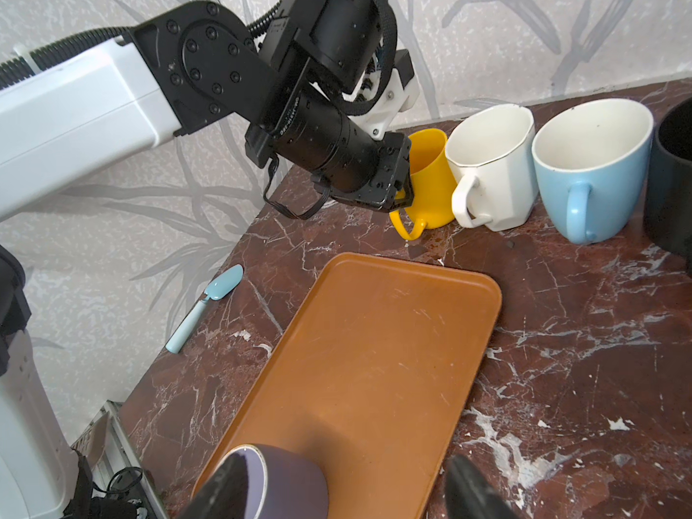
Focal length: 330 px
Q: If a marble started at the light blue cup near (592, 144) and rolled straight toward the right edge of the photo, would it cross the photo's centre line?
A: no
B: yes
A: A: no
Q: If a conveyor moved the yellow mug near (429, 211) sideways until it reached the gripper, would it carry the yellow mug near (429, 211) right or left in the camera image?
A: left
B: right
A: A: left
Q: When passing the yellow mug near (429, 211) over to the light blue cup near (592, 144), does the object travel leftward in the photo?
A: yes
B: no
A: B: no
